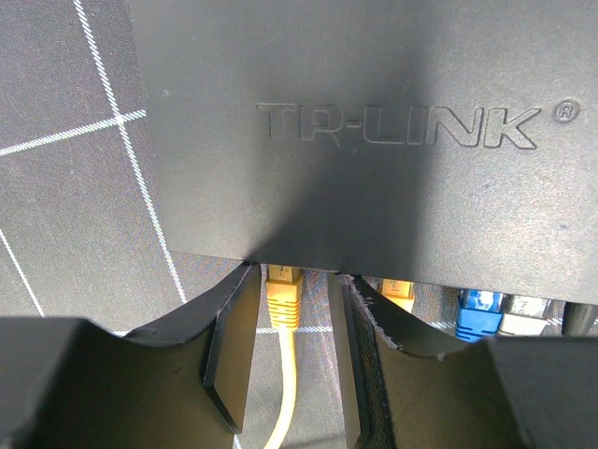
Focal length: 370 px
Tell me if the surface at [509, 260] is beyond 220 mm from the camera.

nope

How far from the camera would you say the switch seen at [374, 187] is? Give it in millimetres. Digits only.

110

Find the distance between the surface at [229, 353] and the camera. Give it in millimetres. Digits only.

89

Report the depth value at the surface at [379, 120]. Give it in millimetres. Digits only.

102

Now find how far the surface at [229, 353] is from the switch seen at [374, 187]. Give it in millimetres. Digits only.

61

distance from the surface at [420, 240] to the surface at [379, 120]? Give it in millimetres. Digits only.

38

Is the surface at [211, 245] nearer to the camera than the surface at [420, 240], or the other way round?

surface at [420, 240]

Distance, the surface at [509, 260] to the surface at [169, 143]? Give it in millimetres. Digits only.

113

